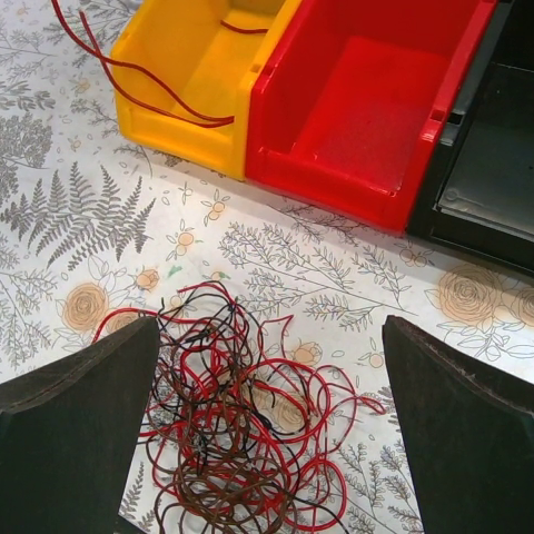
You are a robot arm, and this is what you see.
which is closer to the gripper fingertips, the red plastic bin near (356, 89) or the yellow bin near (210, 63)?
red plastic bin
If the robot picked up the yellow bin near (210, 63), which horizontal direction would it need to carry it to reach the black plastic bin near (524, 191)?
right
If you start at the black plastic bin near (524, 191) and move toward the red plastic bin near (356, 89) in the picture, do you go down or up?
up
